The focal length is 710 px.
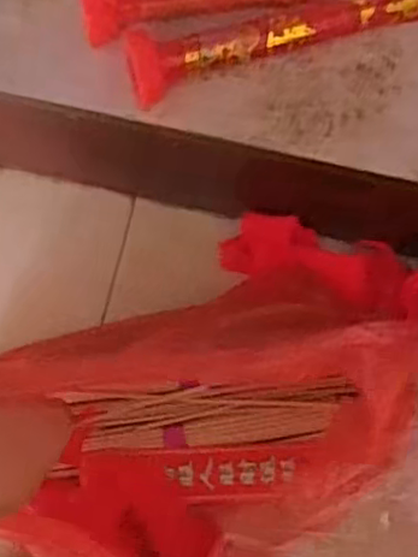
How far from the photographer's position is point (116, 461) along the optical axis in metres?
0.511

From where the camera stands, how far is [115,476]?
507 millimetres

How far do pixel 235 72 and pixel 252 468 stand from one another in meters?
0.267

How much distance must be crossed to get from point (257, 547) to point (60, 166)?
1.131 feet

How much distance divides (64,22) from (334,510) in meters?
0.369

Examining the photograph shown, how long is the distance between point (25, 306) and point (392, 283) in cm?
28.9

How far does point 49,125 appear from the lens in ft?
1.945

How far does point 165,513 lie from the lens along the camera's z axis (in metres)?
0.503

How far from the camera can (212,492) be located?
0.511 m

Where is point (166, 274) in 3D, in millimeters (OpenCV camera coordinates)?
(-35, 0, 594)

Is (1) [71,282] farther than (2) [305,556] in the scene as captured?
Yes

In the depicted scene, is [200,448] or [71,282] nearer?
[200,448]

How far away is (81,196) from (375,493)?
331 mm

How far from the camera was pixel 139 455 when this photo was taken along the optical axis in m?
0.517

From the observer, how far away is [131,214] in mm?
598

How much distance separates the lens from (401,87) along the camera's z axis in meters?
0.463

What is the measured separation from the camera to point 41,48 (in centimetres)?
48.5

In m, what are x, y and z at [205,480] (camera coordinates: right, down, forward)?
(-0.002, 0.152, 0.515)

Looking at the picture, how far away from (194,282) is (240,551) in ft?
0.734

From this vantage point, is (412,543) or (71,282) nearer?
(412,543)

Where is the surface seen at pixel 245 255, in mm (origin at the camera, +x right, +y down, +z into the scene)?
(26, -14, 553)
